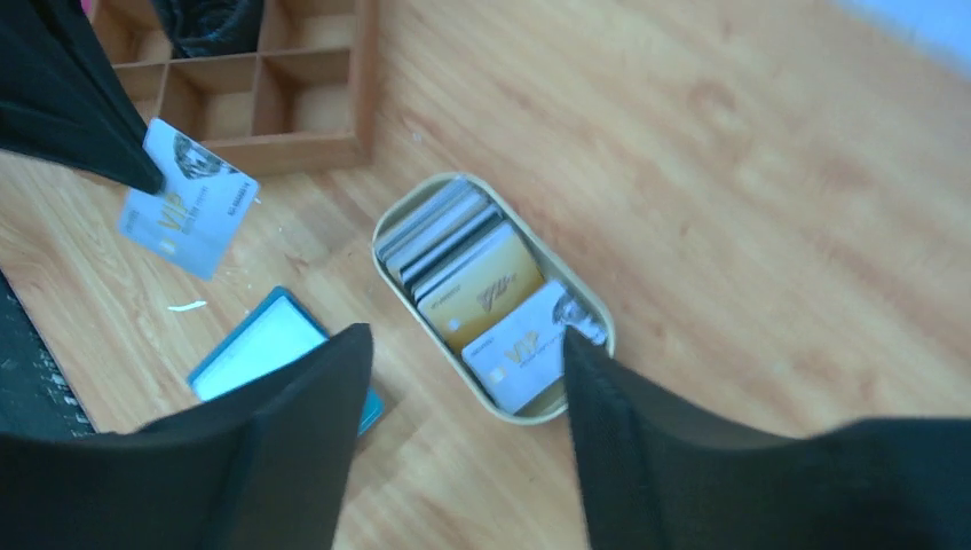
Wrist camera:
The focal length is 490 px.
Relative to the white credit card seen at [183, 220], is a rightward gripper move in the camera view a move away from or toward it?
Away from

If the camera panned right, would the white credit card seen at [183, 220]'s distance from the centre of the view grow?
Yes

